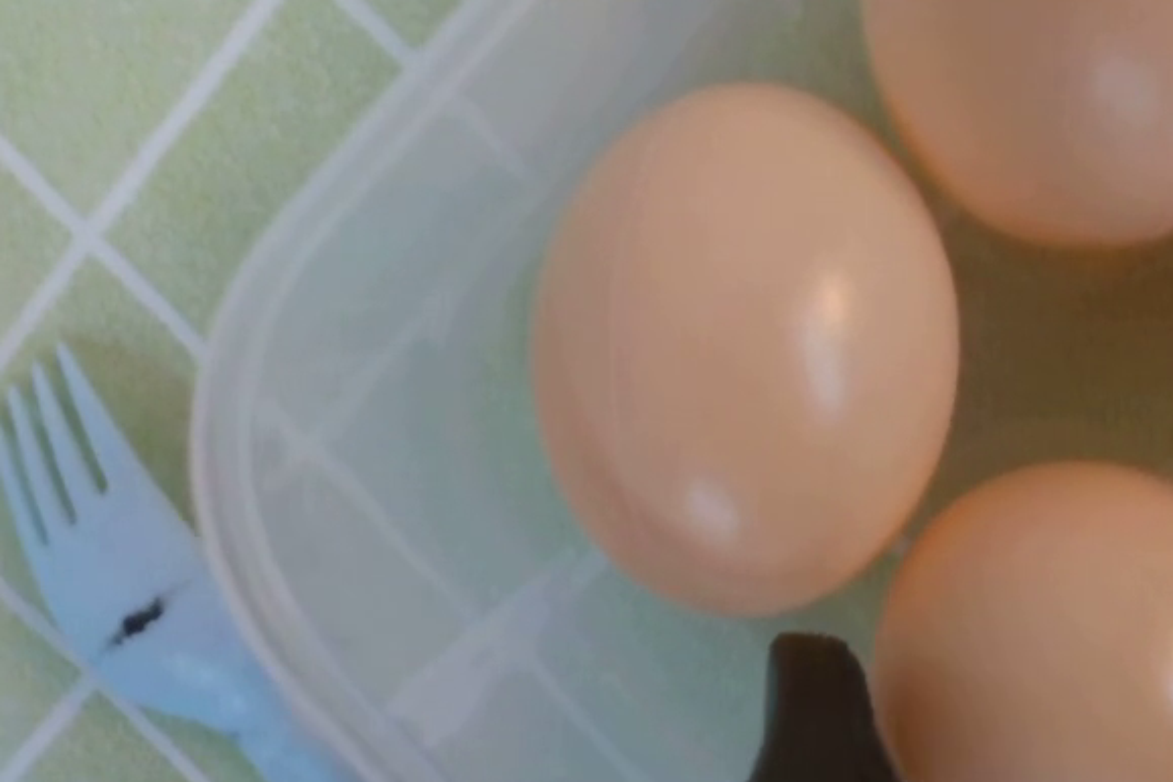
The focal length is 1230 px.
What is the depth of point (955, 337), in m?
0.125
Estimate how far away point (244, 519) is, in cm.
18.0
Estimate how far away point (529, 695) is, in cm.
17.3
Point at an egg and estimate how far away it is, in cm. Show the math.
Location: (744, 325)
Edge pixels: (745, 86), (745, 614)
Apparent span = 614 - 86 = 528 px
Real span ≈ 5.4 cm
Depth = focal length * real span / apparent span = 1230 * 5.4 / 528 = 12.6 cm
